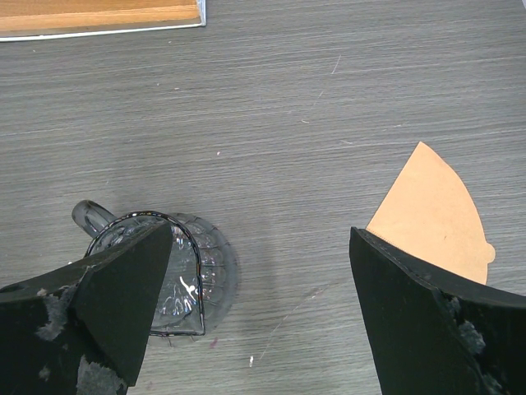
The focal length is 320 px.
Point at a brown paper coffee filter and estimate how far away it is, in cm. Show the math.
Position in the image: (428, 217)
Opposite edges: (392, 185), (492, 247)
Size in pixels = √((492 - 392)² + (247 - 185)²) = 118 px
Real size ≈ 10.6 cm
Distance from the camera = focal length · real size / size in pixels = 320 · 10.6 / 118 = 28.7 cm
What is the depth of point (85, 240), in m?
0.299
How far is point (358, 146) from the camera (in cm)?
32.7
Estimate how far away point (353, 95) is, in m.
0.345
